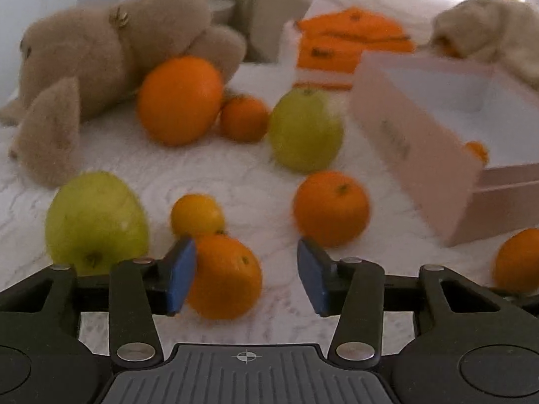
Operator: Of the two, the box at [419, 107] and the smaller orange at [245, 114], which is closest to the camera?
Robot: That's the box.
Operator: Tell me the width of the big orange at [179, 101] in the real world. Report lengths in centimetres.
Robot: 6.5 centimetres wide.
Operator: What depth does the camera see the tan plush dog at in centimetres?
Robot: Estimated at 27.3 centimetres.
